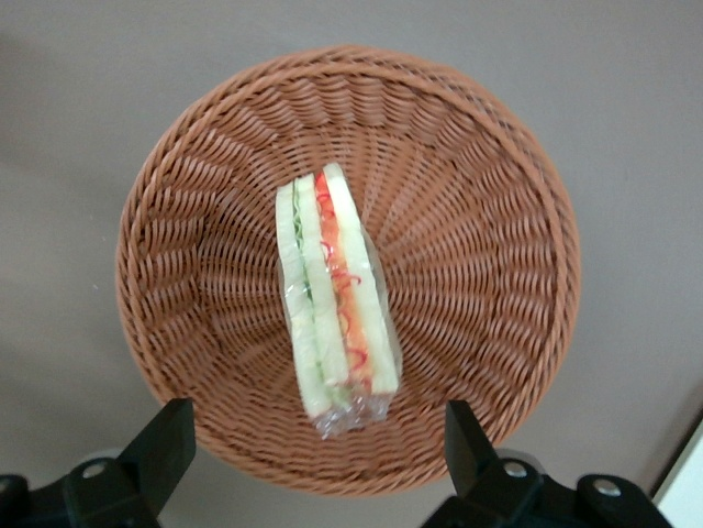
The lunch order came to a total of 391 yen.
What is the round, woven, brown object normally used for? It is used for holding or carrying things such as food.
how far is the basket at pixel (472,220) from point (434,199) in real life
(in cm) 3.1 cm.
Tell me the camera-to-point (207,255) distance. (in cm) 30.6 cm.
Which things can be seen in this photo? sandwich, wicker basket, black gripper fingers
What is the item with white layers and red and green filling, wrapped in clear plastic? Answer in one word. sandwich
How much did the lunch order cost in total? 391 yen
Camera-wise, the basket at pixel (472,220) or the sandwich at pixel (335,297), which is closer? The sandwich.
